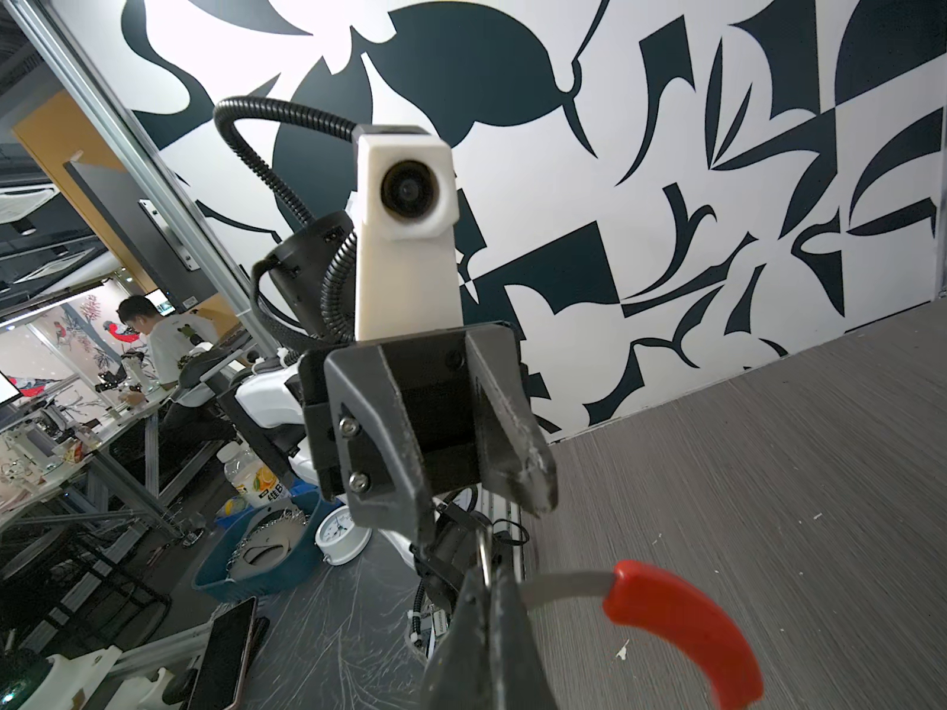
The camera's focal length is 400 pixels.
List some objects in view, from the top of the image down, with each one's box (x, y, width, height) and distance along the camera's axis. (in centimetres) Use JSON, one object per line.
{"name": "plastic bottle", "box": [217, 442, 73, 66], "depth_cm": 80.9}
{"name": "black smartphone", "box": [188, 597, 69, 113], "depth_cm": 55.7}

